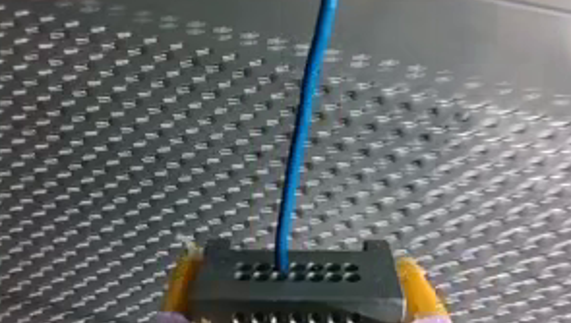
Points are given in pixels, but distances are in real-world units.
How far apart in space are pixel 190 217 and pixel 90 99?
4.72 inches

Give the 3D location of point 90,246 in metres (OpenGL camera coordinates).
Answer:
(-0.166, -0.073, -0.495)

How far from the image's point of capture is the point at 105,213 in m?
0.484

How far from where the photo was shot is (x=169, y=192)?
467 mm

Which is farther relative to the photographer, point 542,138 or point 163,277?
point 163,277

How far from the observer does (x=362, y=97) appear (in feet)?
1.374

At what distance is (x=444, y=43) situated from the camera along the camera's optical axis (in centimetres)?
39.8

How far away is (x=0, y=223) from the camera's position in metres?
0.501

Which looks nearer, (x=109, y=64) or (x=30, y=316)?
(x=109, y=64)

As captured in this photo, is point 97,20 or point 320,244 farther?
point 320,244

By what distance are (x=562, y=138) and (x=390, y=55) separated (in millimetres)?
133

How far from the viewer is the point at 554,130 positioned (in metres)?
0.404

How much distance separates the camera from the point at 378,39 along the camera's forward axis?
404 millimetres

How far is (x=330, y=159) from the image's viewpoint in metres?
0.437

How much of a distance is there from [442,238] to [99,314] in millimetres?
305

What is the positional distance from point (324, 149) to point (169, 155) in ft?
0.399

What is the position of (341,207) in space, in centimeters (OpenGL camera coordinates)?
(4.3, -3.6, -44.8)

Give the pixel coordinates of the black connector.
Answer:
(295, 287)
